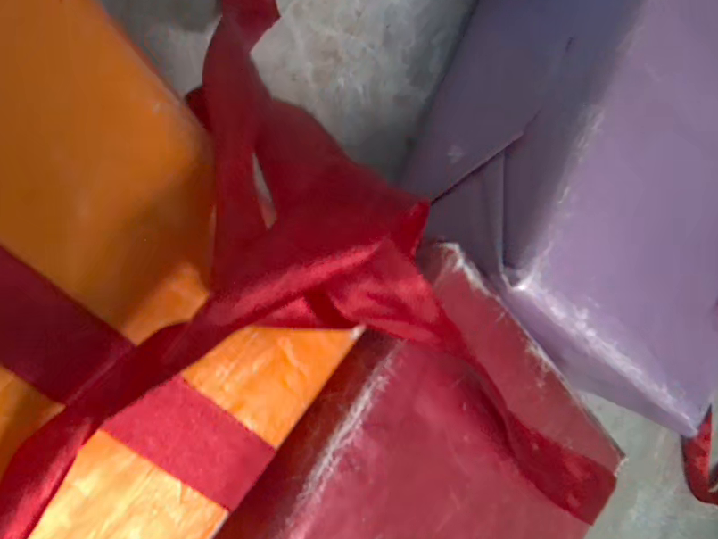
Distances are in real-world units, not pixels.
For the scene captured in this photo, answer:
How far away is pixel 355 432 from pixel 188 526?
0.056 m

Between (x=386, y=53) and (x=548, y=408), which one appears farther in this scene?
(x=386, y=53)

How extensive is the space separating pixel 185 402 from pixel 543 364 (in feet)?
0.436

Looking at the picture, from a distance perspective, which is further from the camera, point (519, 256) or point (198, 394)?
point (519, 256)

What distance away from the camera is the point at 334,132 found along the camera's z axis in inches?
10.09

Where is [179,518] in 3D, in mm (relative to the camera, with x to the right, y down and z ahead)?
(-45, 59, 143)

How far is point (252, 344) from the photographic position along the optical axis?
0.149m

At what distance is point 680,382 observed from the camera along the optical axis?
10.85 inches

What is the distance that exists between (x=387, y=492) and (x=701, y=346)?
0.497 ft

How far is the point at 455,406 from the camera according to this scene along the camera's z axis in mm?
206

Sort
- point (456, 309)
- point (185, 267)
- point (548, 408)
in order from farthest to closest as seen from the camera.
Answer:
point (548, 408)
point (456, 309)
point (185, 267)

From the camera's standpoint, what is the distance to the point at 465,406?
20.9 centimetres

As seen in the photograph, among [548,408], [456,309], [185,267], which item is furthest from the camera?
[548,408]

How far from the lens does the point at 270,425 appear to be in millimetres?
157

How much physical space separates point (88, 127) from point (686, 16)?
20.7 cm

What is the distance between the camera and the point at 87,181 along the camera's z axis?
118mm

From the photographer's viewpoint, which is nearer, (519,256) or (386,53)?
(519,256)

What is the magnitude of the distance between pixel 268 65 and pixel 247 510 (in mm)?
152

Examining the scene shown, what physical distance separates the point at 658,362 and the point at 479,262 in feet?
0.284

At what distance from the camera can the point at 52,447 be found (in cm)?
11.4

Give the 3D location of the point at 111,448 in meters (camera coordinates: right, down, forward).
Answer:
(-0.057, 0.039, 0.128)

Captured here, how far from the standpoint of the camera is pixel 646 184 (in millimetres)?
243

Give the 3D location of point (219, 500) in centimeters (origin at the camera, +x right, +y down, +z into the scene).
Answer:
(-3.6, 5.6, 15.0)
